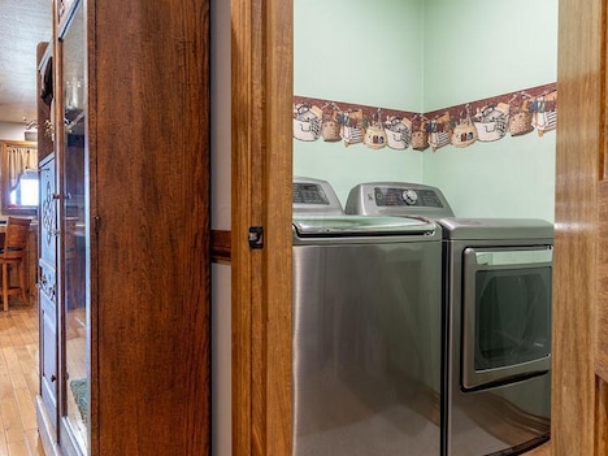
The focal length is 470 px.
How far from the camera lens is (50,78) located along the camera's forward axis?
6.49 ft

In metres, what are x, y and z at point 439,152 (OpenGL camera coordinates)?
(0.83, 0.47, -2.95)

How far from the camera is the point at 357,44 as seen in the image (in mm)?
2706

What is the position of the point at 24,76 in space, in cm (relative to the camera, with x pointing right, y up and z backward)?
(-316, 172, -507)

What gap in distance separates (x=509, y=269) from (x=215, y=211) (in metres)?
1.48

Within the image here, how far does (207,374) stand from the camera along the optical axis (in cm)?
125

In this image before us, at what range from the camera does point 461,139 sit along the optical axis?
282 centimetres

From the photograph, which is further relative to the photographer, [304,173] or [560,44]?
[304,173]

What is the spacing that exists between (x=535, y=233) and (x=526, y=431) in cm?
92

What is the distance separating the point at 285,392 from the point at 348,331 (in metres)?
0.57

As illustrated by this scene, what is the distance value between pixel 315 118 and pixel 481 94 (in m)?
0.98

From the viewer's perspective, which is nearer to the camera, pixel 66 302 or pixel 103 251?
pixel 103 251

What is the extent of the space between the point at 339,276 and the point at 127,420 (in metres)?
0.80

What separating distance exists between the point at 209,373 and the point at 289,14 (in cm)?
93

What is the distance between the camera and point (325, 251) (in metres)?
1.58

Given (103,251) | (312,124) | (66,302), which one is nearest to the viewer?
(103,251)

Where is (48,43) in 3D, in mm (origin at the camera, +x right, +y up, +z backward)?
(-1149, 830, -2024)

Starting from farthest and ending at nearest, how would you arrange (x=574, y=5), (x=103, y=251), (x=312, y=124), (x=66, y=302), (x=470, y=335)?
(x=312, y=124) → (x=470, y=335) → (x=66, y=302) → (x=103, y=251) → (x=574, y=5)

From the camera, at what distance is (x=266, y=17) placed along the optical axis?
3.42 ft

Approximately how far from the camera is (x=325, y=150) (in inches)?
102

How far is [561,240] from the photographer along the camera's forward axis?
1.65 ft

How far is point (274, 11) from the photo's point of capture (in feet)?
3.43

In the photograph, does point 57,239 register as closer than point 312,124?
Yes
